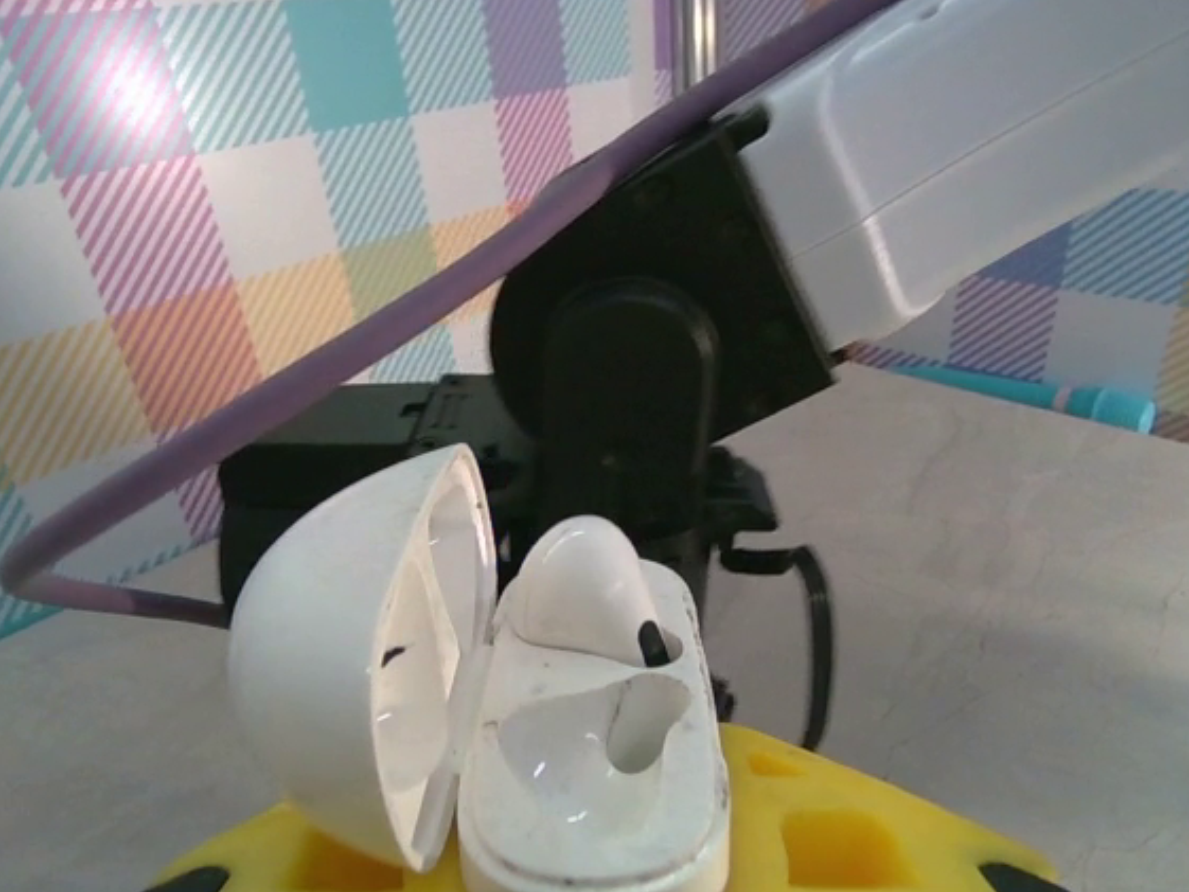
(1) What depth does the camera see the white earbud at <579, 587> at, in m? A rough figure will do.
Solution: 0.08
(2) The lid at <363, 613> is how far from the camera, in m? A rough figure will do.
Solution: 0.06
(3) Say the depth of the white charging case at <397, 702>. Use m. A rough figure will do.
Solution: 0.06
